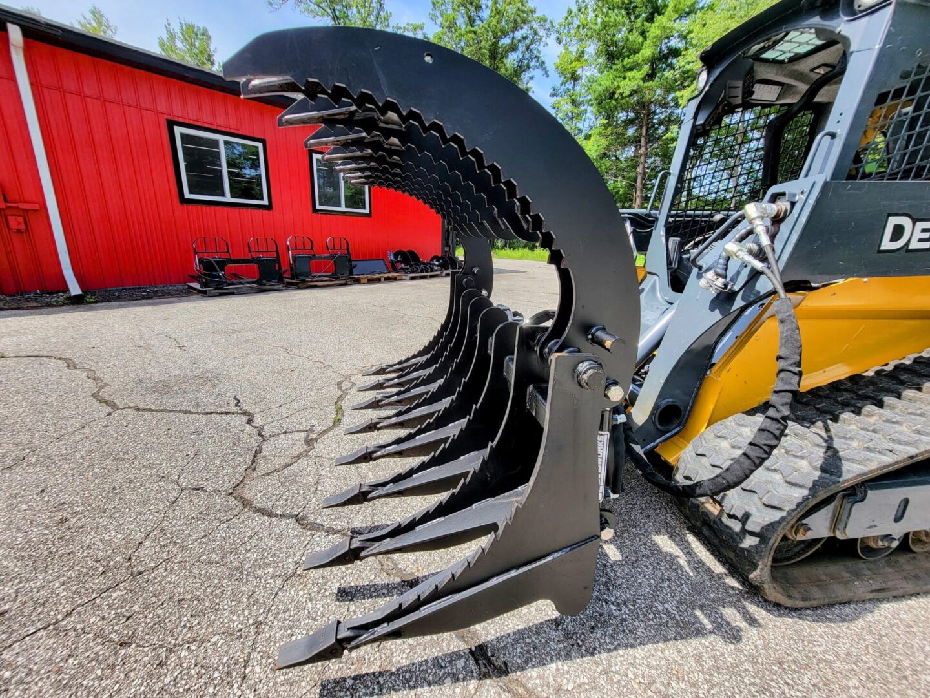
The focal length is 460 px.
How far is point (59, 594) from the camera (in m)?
1.16
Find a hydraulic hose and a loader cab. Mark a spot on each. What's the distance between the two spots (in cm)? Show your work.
Hydraulic hose: at (762, 433), depth ≈ 94.1 cm
Loader cab: at (746, 136), depth ≈ 180.3 cm
Difference in the image plane ≈ 111.3 cm
Depth difference = 180.3 − 94.1 = 86.2 cm
Distance = √(difference in the image plane² + depth difference²) = √(111.3² + 86.2²) = 140.8 cm
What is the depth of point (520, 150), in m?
0.87
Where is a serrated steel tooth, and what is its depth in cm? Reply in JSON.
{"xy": [452, 527], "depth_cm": 108.8}
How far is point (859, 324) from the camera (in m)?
1.21
